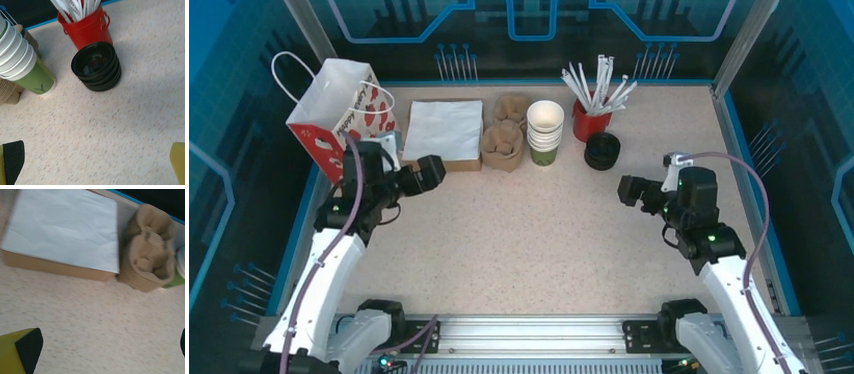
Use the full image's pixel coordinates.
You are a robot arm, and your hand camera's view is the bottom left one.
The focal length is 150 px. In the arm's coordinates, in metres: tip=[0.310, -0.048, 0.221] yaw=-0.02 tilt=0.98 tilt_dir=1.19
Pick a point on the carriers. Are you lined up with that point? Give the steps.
Carriers: pixel (148, 262)
Spot straight below the gripper: (58, 343)
Error right in the image: about 0.170 m
Error up in the image: about 0.177 m
Image right, in the arm's axes = (cos(yaw), sin(yaw)) = (cos(-0.02), sin(-0.02)) = (1.000, -0.020)
Image up, in the arm's axes = (-sin(yaw), cos(yaw)) = (0.020, 1.000)
Move = error right * image right + error up * image up = 0.170 * (1.000, -0.020) + 0.177 * (0.020, 1.000) = (0.174, 0.174) m
Target = tip + move = (0.310, -0.048) + (0.174, 0.174) = (0.484, 0.126) m
Length of the move = sqrt(0.174^2 + 0.174^2) = 0.246 m
Lined up (within 0.02 m)? 0.246 >= 0.02, so no
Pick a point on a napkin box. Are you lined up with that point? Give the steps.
Napkin box: pixel (62, 225)
Spot straight below the gripper: (58, 343)
Error right in the image: about -0.029 m (as if seen from straight overhead; perspective puts the point's pixel right of the landing spot)
Error up in the image: about 0.206 m
Image right, in the arm's axes = (cos(yaw), sin(yaw)) = (cos(-0.02), sin(-0.02)) = (1.000, -0.020)
Image up, in the arm's axes = (-sin(yaw), cos(yaw)) = (0.020, 1.000)
Move = error right * image right + error up * image up = -0.029 * (1.000, -0.020) + 0.206 * (0.020, 1.000) = (-0.025, 0.207) m
Target = tip + move = (0.310, -0.048) + (-0.025, 0.207) = (0.285, 0.159) m
Length of the move = sqrt((-0.025)^2 + 0.207^2) = 0.209 m
Lined up (within 0.02 m)? 0.209 >= 0.02, so no
